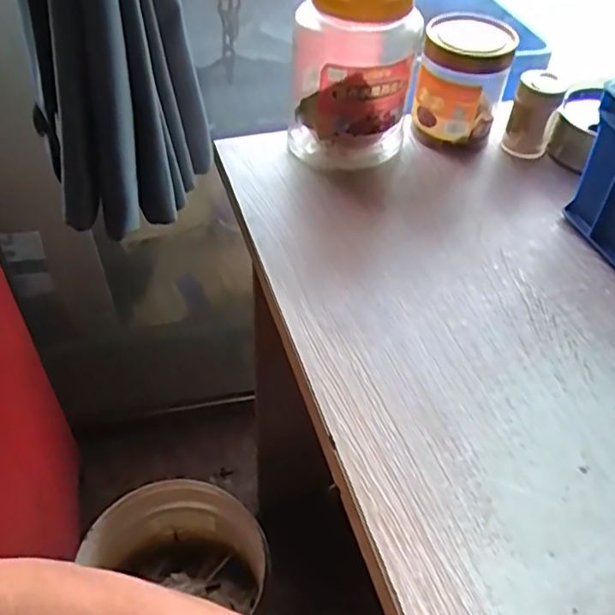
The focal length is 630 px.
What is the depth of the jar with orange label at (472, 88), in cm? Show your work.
Endpoints: (478, 13), (452, 144)
Actual size ≈ 13.2 cm
Size in pixels = √((478 − 452)² + (144 − 13)²) = 134 px
Depth = focal length × actual size ÷ size in pixels = 630 × 13.2 ÷ 134 = 62.1 cm
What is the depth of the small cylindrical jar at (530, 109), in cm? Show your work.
Endpoints: (548, 70), (516, 157)
Actual size ≈ 9.3 cm
Size in pixels = √((548 − 516)² + (157 − 70)²) = 93 px
Depth = focal length × actual size ÷ size in pixels = 630 × 9.3 ÷ 93 = 63.0 cm
